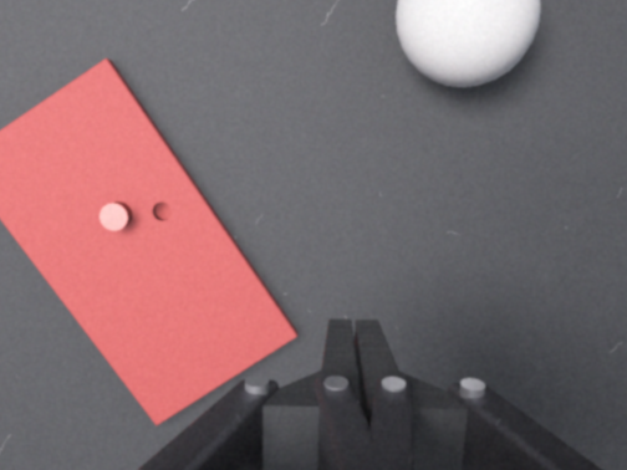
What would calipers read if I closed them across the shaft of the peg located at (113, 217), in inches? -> 0.5 inches
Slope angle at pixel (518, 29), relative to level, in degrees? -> 36°
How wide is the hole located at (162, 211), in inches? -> 0.3 inches
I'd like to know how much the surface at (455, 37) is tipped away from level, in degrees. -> 36°
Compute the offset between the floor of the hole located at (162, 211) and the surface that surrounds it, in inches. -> 0.2 inches
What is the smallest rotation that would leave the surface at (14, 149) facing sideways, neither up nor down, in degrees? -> 90°
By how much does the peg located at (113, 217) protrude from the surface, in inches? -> 0.3 inches
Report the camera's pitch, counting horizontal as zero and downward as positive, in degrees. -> 80°
